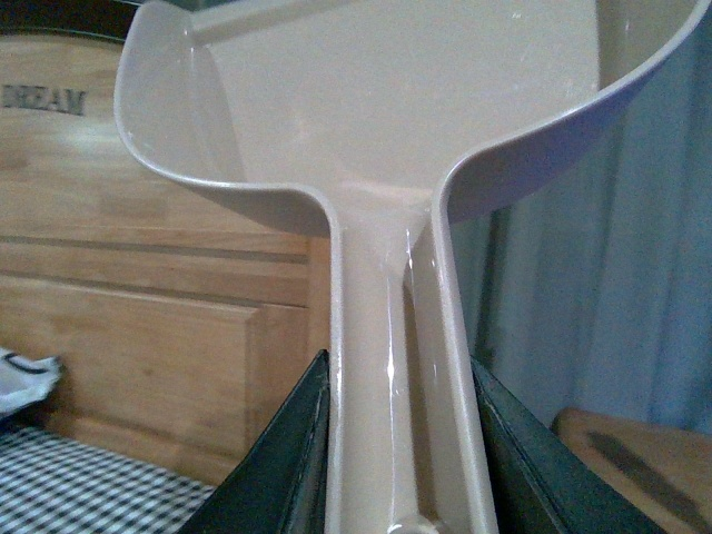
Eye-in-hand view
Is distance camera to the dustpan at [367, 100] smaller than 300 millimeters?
yes
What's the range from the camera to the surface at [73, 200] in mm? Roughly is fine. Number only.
633
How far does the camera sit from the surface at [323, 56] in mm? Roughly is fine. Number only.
226
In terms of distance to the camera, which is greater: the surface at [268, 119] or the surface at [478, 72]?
surface at [268, 119]
